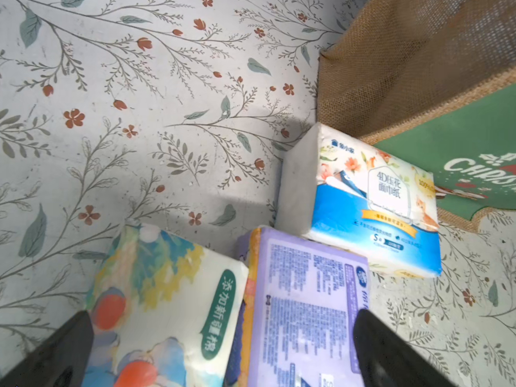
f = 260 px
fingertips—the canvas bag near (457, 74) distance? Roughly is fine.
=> It measures 21 cm.
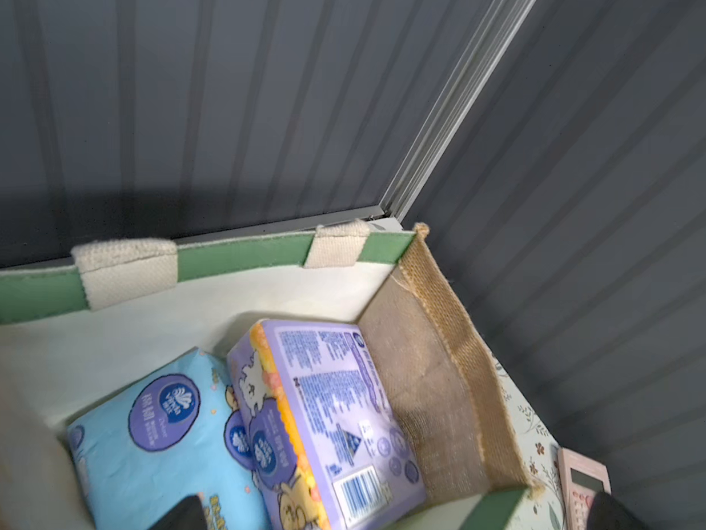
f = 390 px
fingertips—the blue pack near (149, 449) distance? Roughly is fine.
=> It measures 20 cm.
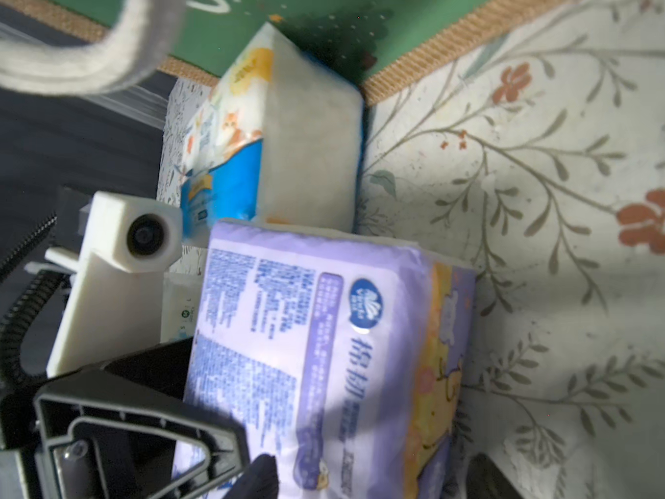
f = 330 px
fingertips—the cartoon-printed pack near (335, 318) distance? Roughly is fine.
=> It measures 4 cm.
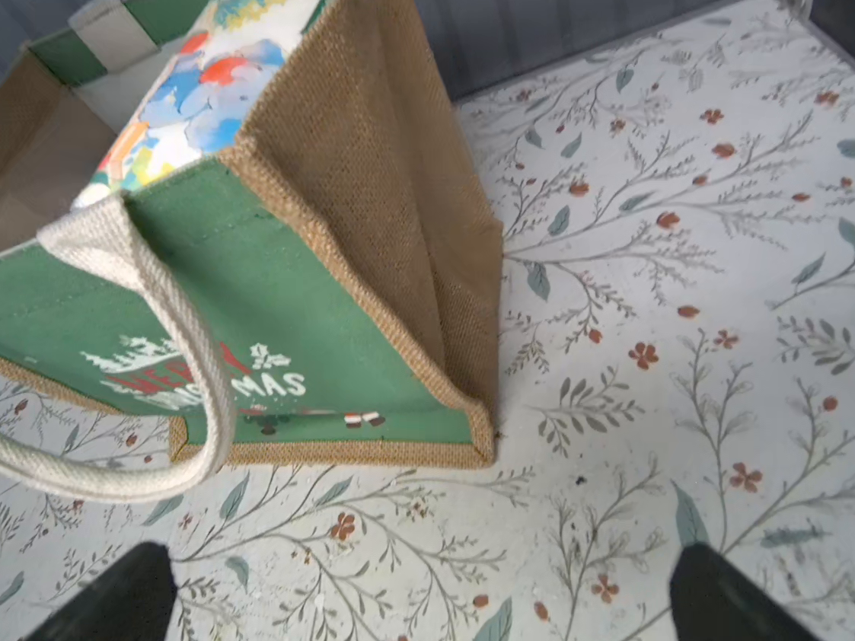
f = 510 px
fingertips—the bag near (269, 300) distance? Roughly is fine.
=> It measures 14 cm.
